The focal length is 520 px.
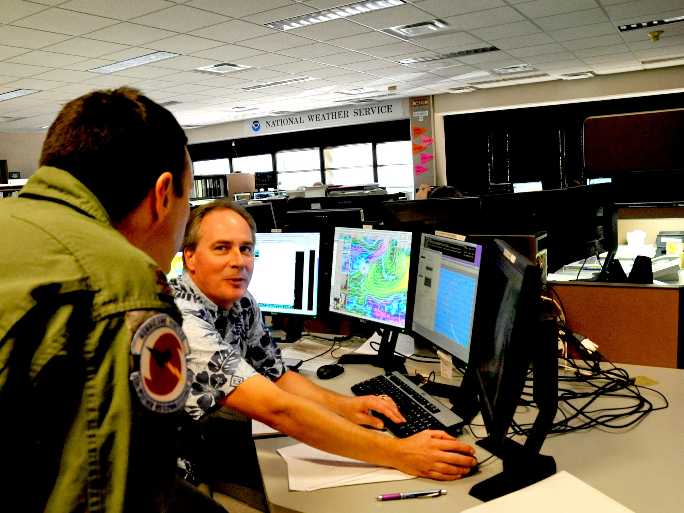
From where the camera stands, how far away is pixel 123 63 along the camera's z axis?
540 centimetres

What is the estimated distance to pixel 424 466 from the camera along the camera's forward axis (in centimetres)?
107

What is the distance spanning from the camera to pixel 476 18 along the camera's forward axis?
460cm

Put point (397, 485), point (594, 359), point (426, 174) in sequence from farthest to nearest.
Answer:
point (426, 174), point (594, 359), point (397, 485)

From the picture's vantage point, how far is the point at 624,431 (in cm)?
122

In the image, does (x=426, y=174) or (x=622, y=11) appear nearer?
(x=622, y=11)

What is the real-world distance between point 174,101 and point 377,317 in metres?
7.34

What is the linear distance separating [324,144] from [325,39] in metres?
6.32

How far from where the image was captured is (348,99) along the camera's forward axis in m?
9.28

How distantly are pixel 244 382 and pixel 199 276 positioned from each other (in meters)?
0.46

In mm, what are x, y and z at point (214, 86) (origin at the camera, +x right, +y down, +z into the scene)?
(-1731, -2305, 7069)

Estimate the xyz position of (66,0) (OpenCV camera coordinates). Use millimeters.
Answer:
(-1835, -1706, 3461)

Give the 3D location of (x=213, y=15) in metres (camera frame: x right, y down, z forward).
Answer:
(-1.00, -1.87, 4.03)

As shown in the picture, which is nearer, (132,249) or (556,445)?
(132,249)

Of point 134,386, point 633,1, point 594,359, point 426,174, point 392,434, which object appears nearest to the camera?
point 134,386

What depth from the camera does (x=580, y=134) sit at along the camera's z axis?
912 centimetres

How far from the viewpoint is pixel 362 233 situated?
1898 millimetres

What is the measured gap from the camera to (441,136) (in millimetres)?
9912

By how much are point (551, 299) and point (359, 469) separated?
37.1 inches

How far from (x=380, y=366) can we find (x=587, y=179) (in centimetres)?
800

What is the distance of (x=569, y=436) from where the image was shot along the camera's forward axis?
3.98 feet

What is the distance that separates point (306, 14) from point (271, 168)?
801cm

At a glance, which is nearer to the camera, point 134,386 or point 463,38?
point 134,386
